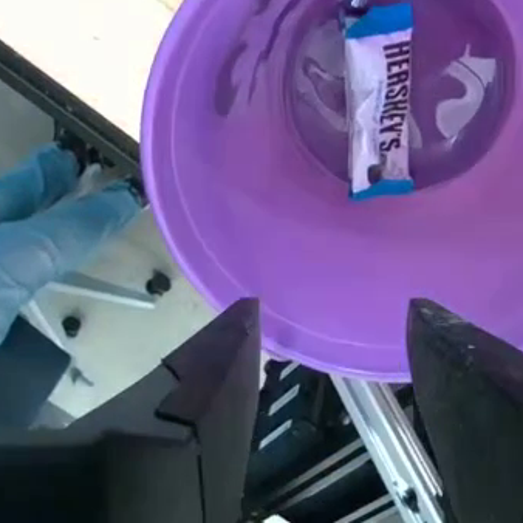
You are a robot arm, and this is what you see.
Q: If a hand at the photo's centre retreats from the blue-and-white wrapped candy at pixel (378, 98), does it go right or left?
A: left
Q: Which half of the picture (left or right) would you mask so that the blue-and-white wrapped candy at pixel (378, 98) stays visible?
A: left
